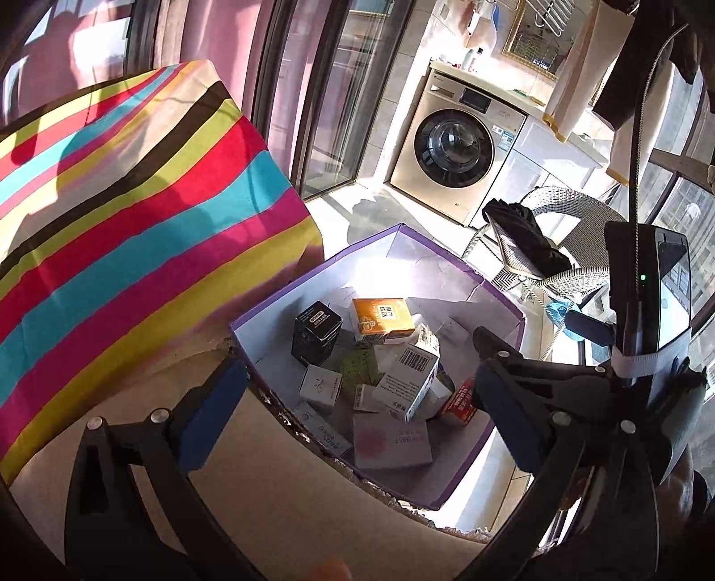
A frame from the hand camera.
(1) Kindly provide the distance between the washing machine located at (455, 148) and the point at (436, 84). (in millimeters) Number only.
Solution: 406
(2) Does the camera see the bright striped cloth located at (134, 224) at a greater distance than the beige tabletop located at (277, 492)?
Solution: yes
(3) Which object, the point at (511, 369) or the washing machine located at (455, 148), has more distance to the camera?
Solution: washing machine located at (455, 148)
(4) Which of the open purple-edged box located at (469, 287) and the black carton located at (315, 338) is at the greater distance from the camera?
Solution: open purple-edged box
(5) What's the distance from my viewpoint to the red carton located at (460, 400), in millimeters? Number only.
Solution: 286
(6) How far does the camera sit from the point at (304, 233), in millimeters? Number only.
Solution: 291
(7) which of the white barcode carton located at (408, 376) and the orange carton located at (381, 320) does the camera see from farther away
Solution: orange carton
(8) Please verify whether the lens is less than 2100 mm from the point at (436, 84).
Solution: yes
